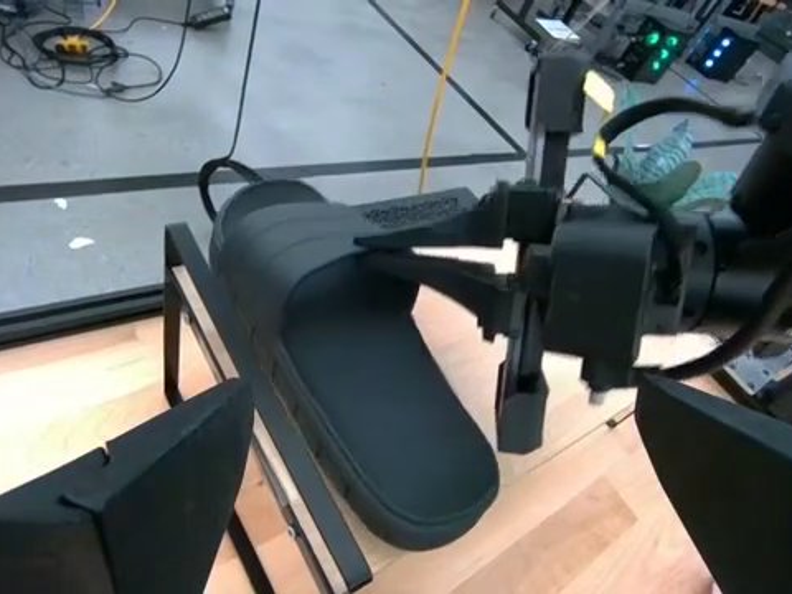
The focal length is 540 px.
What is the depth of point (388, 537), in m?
0.23
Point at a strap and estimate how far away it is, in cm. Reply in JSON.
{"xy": [218, 164], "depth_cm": 159.2}
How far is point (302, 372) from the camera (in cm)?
25.3
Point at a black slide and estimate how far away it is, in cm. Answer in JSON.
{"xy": [398, 444], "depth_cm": 25.2}
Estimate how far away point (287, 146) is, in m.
2.21
